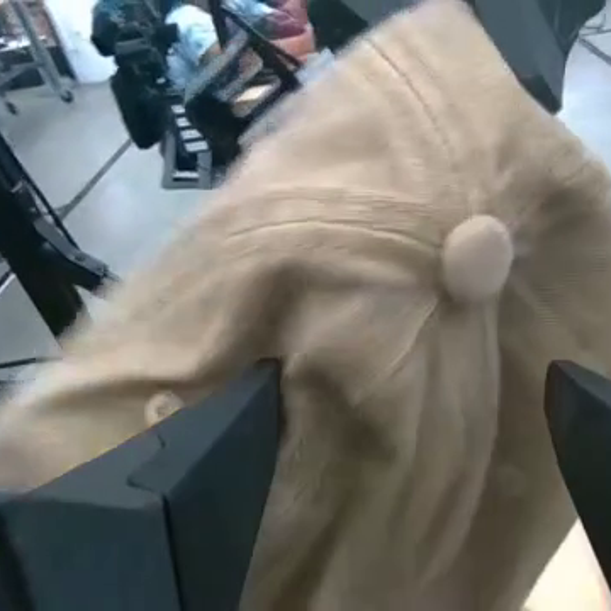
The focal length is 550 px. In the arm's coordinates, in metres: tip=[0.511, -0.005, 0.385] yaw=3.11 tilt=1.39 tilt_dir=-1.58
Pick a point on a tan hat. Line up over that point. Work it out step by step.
Tan hat: pixel (401, 257)
Spot straight below the gripper: (416, 432)
Gap right in the picture: about 0.002 m
Gap up in the picture: about 0.010 m
Picture right, in the arm's axes = (cos(yaw), sin(yaw)) = (cos(3.11), sin(3.11)) = (-1.000, 0.032)
Picture up, in the arm's axes = (-sin(yaw), cos(yaw)) = (-0.032, -1.000)
Move = gap right * picture right + gap up * picture up = 0.002 * (-1.000, 0.032) + 0.010 * (-0.032, -1.000) = (-0.002, -0.010) m
New position = tip + move = (0.511, -0.005) + (-0.002, -0.010) = (0.509, -0.015) m
Distance to move = sqrt((-0.002)^2 + (-0.010)^2) = 0.010 m
Already lined up (within 0.02 m)? 0.010 < 0.02, so yes
